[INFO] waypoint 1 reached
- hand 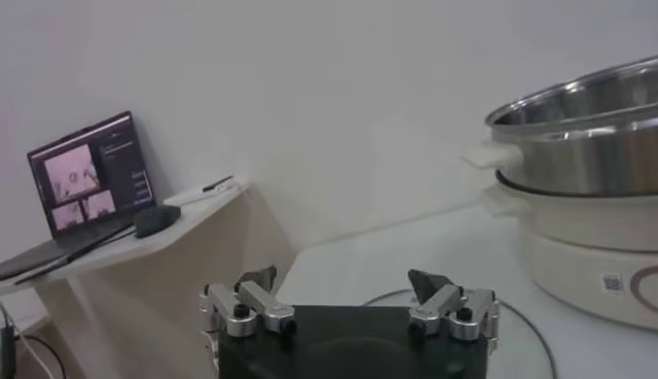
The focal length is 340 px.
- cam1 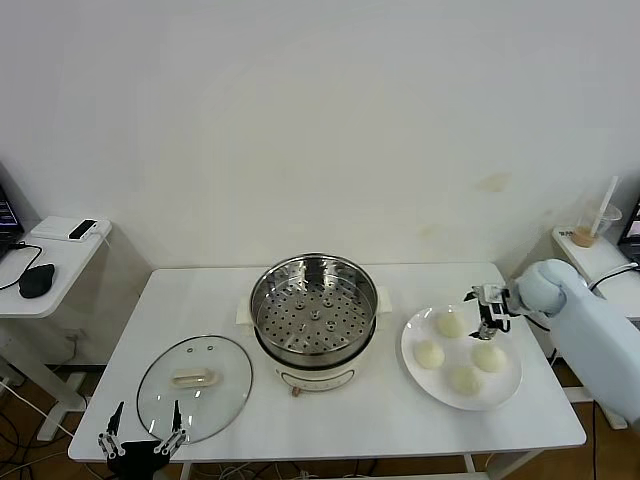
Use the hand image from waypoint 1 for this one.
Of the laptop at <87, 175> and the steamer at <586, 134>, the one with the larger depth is the laptop.
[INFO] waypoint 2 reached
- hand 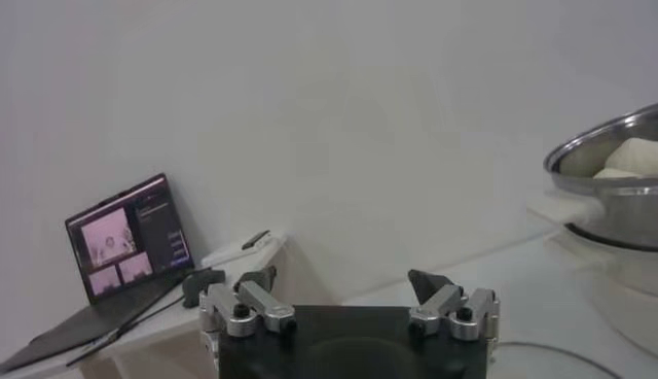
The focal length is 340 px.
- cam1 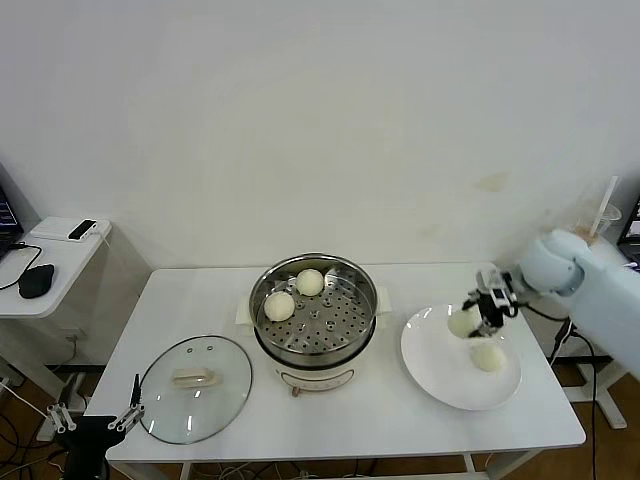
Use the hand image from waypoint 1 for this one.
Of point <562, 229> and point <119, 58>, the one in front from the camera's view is point <562, 229>.
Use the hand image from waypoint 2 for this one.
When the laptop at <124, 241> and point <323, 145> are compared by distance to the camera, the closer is point <323, 145>.
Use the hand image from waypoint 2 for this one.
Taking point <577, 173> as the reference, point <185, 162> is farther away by 37.4 cm.
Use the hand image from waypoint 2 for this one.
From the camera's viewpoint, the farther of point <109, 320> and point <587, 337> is point <109, 320>.
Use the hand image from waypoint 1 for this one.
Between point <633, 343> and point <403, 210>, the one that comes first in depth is point <633, 343>.
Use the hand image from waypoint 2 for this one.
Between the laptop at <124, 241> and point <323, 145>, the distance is 58.2 cm.
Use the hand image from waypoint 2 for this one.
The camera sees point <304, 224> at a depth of 80.0 cm.
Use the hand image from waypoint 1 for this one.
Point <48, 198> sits 90.7 cm from the camera.
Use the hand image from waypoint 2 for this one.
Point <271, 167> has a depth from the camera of 78.8 cm.
